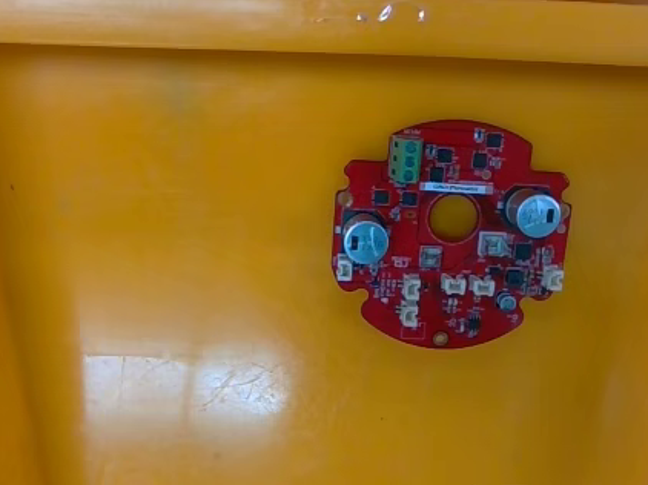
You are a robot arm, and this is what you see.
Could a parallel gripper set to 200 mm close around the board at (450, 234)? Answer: Yes
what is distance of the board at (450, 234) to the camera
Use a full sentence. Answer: Measured from the camera, the board at (450, 234) is 9.2 in away.
